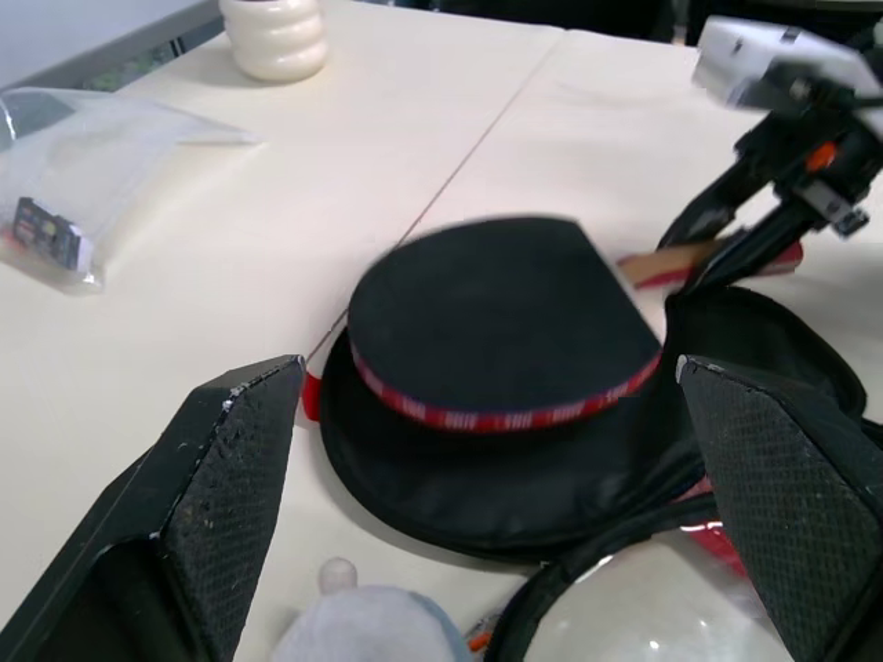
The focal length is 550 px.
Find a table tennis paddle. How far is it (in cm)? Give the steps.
Location: (491, 324)
Endpoints: (349, 324), (646, 324)
Size in pixels = 646 - 349 = 297 px
Physical size ~ 14.7 cm
Depth = focal length * physical size / size in pixels = 550 * 14.7 / 297 = 27.2 cm
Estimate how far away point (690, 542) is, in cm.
23.1
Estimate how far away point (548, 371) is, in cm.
24.9
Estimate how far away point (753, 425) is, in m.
0.077
